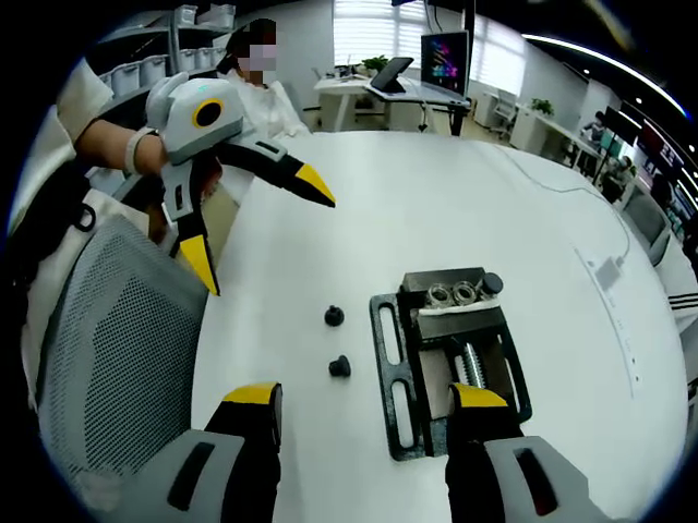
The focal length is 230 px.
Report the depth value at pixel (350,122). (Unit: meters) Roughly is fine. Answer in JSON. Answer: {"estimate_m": 2.26}
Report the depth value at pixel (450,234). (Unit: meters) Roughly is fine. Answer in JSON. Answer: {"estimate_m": 0.28}
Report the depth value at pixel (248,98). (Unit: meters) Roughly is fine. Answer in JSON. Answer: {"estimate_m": 0.55}
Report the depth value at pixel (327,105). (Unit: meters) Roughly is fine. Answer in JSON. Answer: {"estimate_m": 2.14}
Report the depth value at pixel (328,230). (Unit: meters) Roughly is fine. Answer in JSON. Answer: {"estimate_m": 0.29}
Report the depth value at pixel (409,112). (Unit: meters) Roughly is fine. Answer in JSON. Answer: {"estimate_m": 2.30}
